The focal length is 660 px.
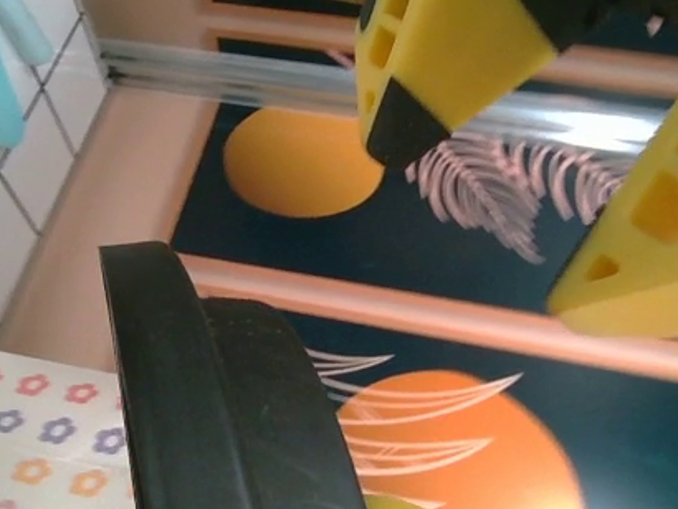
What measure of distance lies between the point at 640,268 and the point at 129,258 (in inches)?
3.14

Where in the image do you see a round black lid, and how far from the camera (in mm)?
(247, 491), 55 mm

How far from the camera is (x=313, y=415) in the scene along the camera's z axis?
7.3 cm

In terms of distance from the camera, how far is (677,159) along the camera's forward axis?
0.345 ft

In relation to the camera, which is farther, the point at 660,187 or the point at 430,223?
the point at 430,223

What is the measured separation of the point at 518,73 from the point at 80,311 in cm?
53.7

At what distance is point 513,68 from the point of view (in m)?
0.190

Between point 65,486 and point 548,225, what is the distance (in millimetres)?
580

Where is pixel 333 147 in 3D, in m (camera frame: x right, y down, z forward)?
(-0.008, -0.119, 0.747)

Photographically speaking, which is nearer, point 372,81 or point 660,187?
point 660,187

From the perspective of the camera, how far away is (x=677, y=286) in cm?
10.5

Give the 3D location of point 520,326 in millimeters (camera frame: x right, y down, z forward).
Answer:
(174, 70, 642)

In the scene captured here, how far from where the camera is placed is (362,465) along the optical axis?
0.561m

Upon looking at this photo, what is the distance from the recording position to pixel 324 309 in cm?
63.9

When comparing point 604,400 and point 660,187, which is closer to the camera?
point 660,187

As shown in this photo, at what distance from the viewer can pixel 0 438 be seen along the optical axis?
0.829 feet

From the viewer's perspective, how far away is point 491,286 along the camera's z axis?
66.2cm

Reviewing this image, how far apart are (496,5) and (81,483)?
0.216 metres
